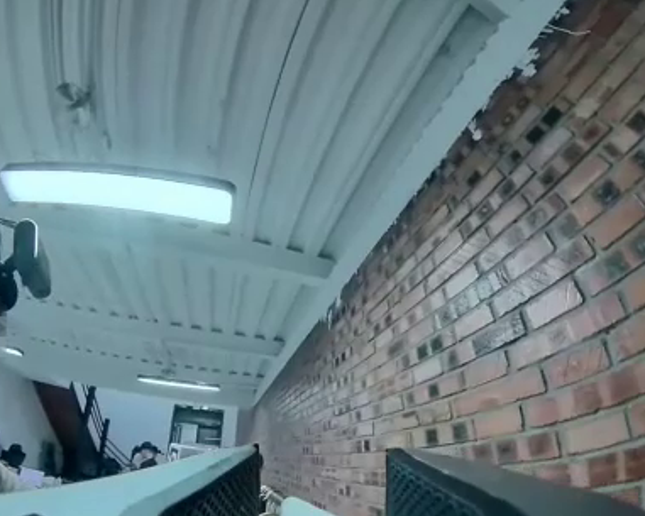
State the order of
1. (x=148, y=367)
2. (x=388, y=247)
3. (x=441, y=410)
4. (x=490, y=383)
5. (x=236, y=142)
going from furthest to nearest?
1. (x=148, y=367)
2. (x=236, y=142)
3. (x=388, y=247)
4. (x=441, y=410)
5. (x=490, y=383)

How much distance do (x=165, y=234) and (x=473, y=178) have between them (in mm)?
1646

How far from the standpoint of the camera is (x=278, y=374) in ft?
8.088

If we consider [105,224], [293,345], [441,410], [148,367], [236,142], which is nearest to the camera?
[441,410]

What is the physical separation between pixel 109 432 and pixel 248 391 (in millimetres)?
5007

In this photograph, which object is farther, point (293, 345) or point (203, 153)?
point (293, 345)

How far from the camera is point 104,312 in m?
2.309

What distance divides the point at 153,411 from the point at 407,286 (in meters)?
6.709

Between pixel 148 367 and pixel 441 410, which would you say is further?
pixel 148 367

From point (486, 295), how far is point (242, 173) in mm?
1289

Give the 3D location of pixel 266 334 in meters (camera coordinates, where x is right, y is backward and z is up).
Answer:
(-0.634, -2.746, -0.842)

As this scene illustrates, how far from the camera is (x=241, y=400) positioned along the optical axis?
359.9 centimetres

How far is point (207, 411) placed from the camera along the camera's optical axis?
439.0 cm

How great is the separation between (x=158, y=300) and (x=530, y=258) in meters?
2.699

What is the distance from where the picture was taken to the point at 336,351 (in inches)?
49.52

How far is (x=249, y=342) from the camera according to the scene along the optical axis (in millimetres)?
2772

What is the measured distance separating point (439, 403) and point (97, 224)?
2043 millimetres

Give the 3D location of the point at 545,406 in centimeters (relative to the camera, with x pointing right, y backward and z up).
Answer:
(40.9, -32.0, -24.0)

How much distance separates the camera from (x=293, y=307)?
234.0 centimetres

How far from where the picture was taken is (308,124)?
1215mm

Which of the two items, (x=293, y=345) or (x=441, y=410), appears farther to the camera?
(x=293, y=345)

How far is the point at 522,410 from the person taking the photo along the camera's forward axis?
1.174 ft

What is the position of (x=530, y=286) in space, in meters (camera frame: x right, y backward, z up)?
(0.424, -0.442, -0.037)
